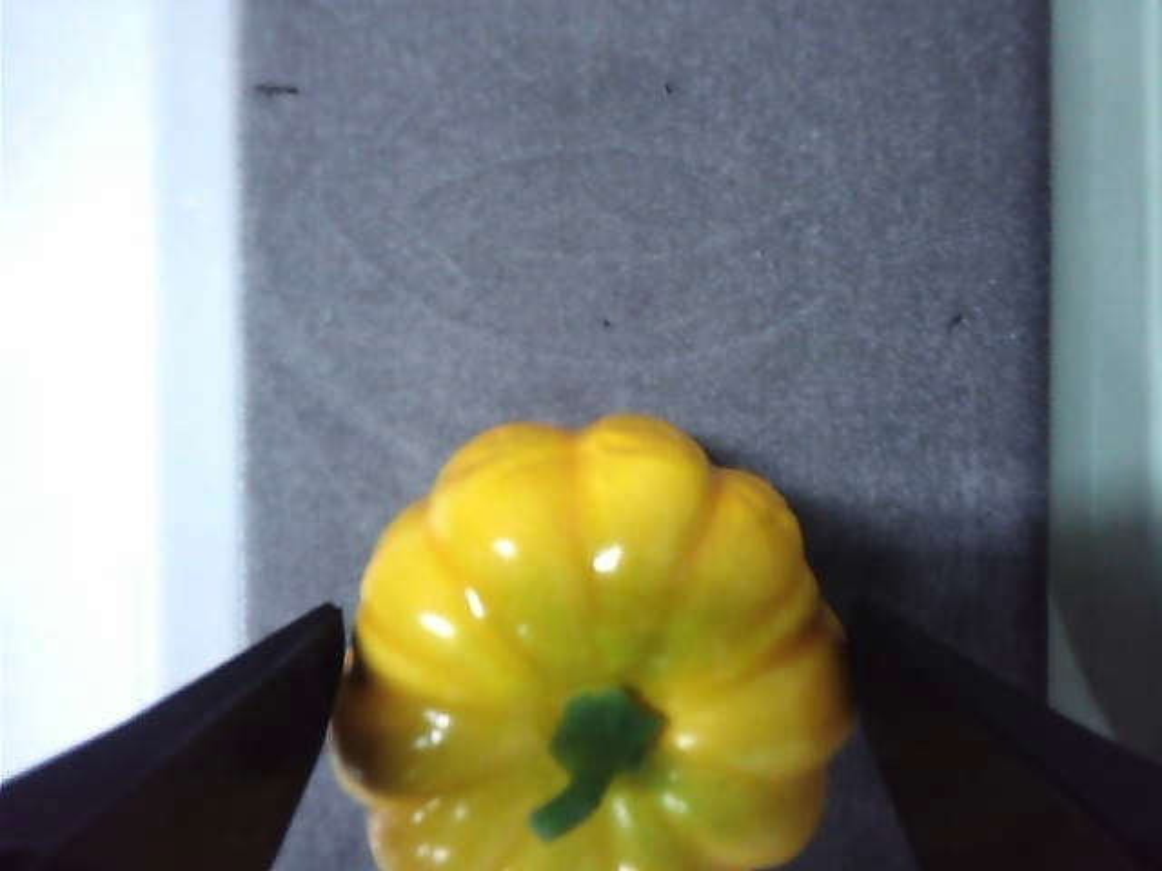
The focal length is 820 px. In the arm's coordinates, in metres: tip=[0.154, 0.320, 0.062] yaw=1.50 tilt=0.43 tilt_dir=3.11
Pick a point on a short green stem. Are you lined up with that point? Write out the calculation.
Short green stem: pixel (607, 730)
Going straight down, the gripper lands at: (602, 629)
Gap right in the picture ≈ 0.000 m
Gap up in the picture ≈ -0.007 m
Picture right, in the arm's axes = (cos(yaw), sin(yaw)) = (cos(1.50), sin(1.50)) = (0.071, 0.997)
Picture up, in the arm's axes = (-sin(yaw), cos(yaw)) = (-0.997, 0.071)
Move = gap right * picture right + gap up * picture up = 0.000 * (0.071, 0.997) + (-0.007) * (-0.997, 0.071) = (0.007, 0.000) m
Goal = tip + move = (0.154, 0.320) + (0.007, 0.000) = (0.161, 0.320) m
Distance to move = sqrt(0.007^2 + 0.000^2) = 0.007 m
Lined up (within 0.02 m)? 0.007 < 0.02, so yes
